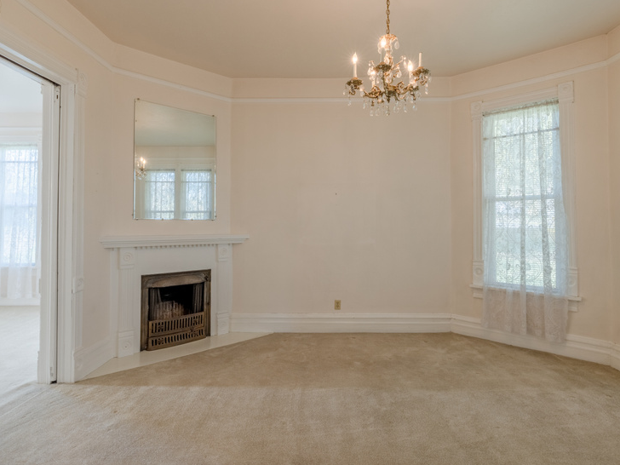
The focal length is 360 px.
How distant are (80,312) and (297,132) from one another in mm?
2897

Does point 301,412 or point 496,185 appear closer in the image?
point 301,412

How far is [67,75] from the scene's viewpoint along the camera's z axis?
9.23ft

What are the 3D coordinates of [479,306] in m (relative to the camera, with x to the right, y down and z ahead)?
(1.92, 0.83, 4.16)

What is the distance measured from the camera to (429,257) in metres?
4.36

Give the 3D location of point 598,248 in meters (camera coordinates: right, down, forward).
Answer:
(2.68, 0.14, 3.40)

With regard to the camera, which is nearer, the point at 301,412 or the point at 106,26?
the point at 301,412

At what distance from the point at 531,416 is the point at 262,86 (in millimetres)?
4082

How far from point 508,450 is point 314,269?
2672 mm

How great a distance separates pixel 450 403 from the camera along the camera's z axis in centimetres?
262

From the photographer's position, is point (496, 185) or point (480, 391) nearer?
point (480, 391)

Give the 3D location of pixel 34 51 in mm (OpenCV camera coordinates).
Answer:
(-1919, -1262, 2477)

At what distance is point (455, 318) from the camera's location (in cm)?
433

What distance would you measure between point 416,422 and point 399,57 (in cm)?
336

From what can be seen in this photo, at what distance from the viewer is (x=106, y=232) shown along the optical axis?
11.2 feet

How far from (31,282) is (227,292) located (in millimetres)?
3632

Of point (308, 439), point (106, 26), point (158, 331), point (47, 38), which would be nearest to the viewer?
point (308, 439)

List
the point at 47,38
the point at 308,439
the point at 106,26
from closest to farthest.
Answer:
the point at 308,439 → the point at 47,38 → the point at 106,26

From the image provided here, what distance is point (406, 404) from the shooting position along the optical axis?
8.52 feet

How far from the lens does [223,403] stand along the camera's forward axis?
261 centimetres

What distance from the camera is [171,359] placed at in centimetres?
347

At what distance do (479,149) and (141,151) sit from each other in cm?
366

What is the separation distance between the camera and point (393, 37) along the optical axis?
7.42 ft
